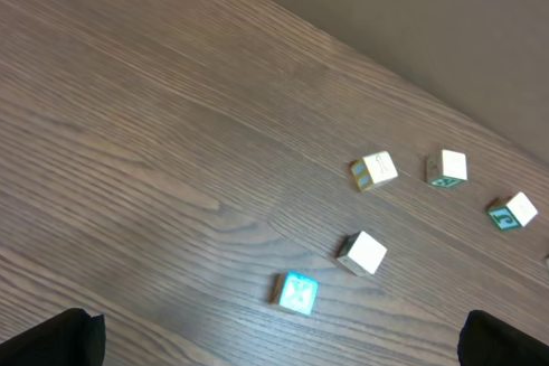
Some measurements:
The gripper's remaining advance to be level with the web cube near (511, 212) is 0.284m.
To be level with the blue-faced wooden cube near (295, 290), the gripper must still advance 0.181m.
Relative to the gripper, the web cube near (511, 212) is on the right.
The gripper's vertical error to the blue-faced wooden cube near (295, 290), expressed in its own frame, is 0.137m down.
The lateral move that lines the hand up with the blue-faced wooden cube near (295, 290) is 0.024m right.
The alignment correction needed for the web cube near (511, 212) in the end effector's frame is 0.270m right and 0.113m down.
